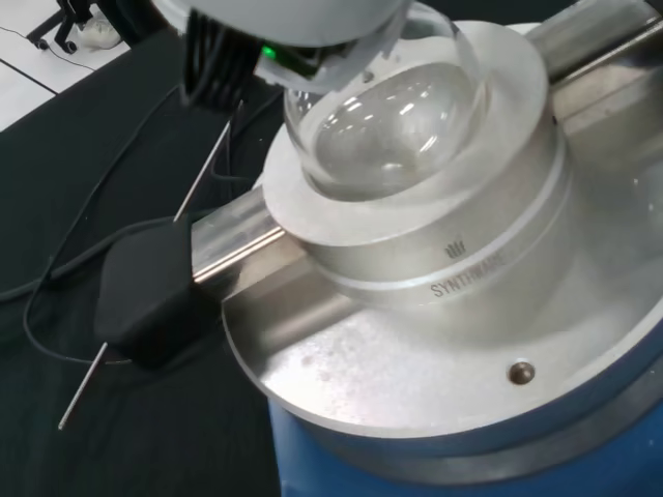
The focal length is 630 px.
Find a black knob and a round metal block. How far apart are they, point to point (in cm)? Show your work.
Black knob: at (146, 295), depth ≈ 17.5 cm
Round metal block: at (445, 238), depth ≈ 14.4 cm
Offset in the image plane ≈ 7.9 cm
Depth offset = 17.5 - 14.4 = 3.1 cm
Straight-line distance = √(offset in the image plane² + depth offset²) = √(7.9² + 3.1²) = 8.5 cm
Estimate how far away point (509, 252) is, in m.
0.149
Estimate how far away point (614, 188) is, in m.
0.152
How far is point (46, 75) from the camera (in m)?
3.176
